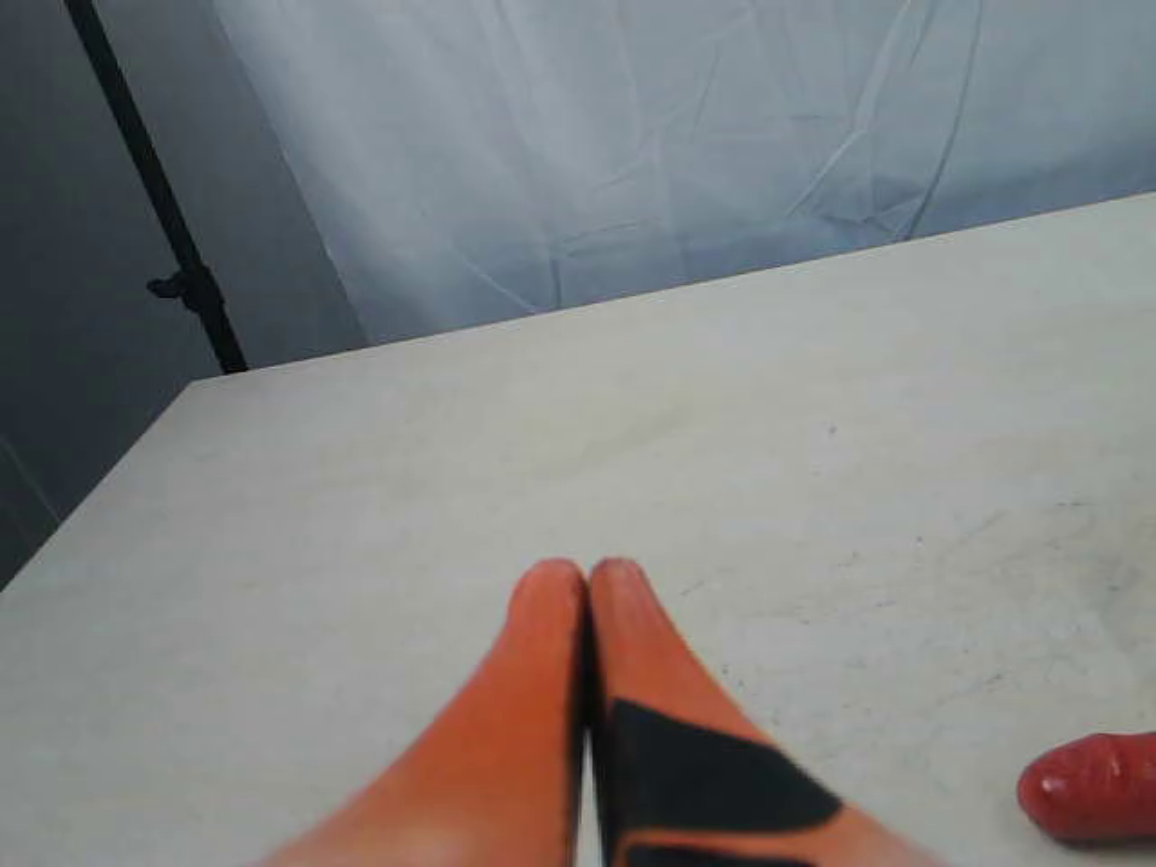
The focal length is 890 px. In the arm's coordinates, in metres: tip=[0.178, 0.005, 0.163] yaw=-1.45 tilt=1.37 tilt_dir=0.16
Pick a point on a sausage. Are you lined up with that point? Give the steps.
Sausage: pixel (1090, 790)
Where the gripper would land if it went straight down: below the picture
Error right in the picture ≈ 0.116 m
Error up in the picture ≈ 0.071 m
Picture right, in the arm's axes = (cos(yaw), sin(yaw)) = (cos(-1.45), sin(-1.45)) = (0.121, -0.993)
Picture up, in the arm's axes = (-sin(yaw), cos(yaw)) = (0.993, 0.121)
Move = error right × picture right + error up × picture up = 0.116 × (0.121, -0.993) + 0.071 × (0.993, 0.121) = (0.085, -0.107) m
Goal = tip + move = (0.178, 0.005) + (0.085, -0.107) = (0.263, -0.102) m
Distance to move = √(0.085² + (-0.107)²) = 0.137 m
Lined up (within 0.02 m)? 0.137 ≥ 0.02, so no
